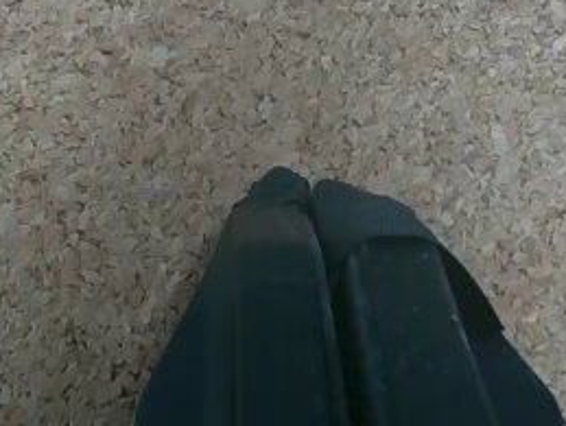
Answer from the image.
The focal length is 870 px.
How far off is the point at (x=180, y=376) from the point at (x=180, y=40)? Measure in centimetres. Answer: About 6 cm.
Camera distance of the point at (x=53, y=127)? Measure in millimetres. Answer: About 110 mm.
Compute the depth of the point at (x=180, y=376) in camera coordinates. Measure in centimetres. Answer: About 7 cm.
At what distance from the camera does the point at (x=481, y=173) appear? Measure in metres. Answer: About 0.12 m.
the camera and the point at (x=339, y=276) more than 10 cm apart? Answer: No.
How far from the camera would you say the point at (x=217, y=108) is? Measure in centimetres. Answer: About 11 cm.
